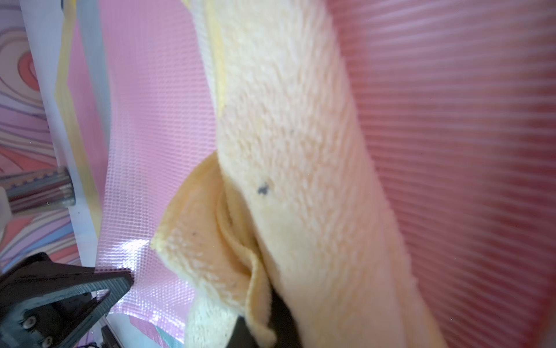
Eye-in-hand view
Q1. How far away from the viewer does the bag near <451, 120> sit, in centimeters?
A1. 5.1 cm

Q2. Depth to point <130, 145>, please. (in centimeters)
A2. 14.0 cm

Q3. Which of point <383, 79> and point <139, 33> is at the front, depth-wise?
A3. point <383, 79>

